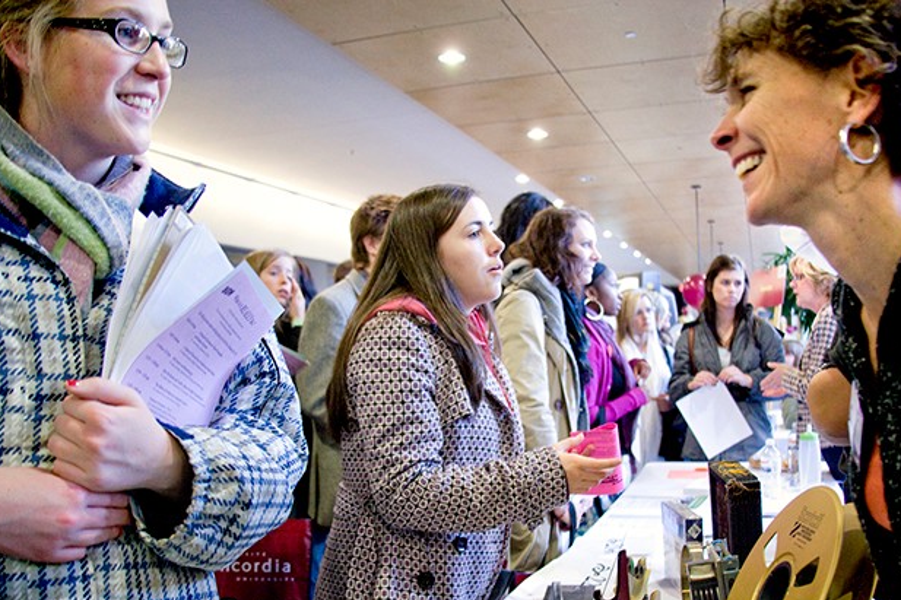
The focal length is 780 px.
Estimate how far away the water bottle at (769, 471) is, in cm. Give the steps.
Edges: (767, 440), (775, 497)
Real size ≈ 21.1 cm
Size in the image = sqrt((775 - 767)^2 + (497 - 440)^2) = 58 px
Distance from the camera = focal length * real size / size in the image = 780 * 21.1 / 58 = 283.8 cm
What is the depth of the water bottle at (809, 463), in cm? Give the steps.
Edges: (808, 432), (810, 486)
Real size ≈ 19.1 cm
Size in the image = sqrt((810 - 808)^2 + (486 - 432)^2) = 54 px
Distance from the camera = focal length * real size / size in the image = 780 * 19.1 / 54 = 275.9 cm
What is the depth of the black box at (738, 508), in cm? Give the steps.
Edges: (733, 461), (739, 567)
Real size ≈ 18.7 cm
Size in the image = sqrt((739 - 733)^2 + (567 - 461)^2) = 106 px
Distance from the camera = focal length * real size / size in the image = 780 * 18.7 / 106 = 137.6 cm
